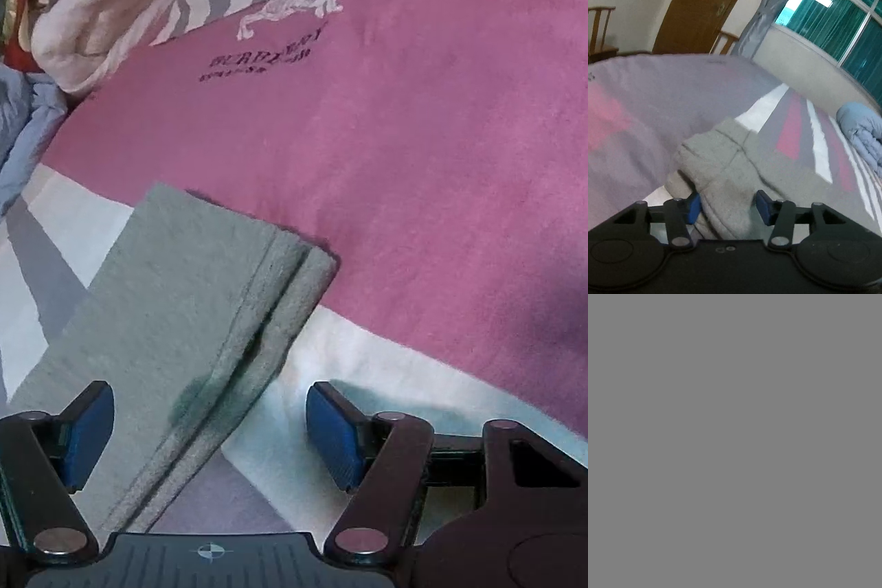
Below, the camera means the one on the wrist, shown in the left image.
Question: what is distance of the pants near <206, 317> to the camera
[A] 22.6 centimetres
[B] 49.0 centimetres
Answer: A

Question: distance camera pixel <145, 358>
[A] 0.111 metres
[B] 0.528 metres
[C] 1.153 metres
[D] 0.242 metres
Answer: D

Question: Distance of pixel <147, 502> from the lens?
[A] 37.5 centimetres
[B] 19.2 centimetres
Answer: B

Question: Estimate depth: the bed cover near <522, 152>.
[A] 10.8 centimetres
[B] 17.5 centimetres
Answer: B

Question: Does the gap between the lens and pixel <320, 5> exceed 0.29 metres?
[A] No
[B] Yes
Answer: B

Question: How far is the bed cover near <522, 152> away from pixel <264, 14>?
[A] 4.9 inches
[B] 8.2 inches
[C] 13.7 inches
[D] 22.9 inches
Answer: C

